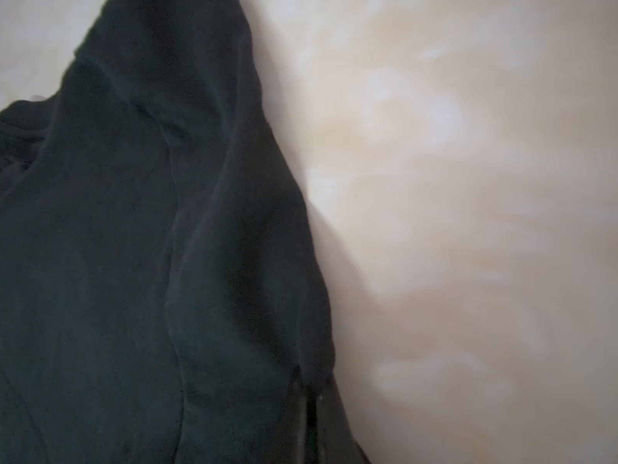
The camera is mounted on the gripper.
Distance of point (190, 371) from the lens? -> 10.2 centimeters
Which lies at a shorter distance from the camera: point (531, 218) or point (46, 178)? -> Point (531, 218)
What's the depth to point (304, 260)? -> 9.9 centimeters
How far is point (473, 63) from where the picture was taken? -> 8.8 centimeters
From where the camera is, is point (439, 140) the more distant one compared to point (141, 351)? True or false? -> False
Straight-line distance, point (46, 178) to point (531, 218)? -> 23.3 centimeters
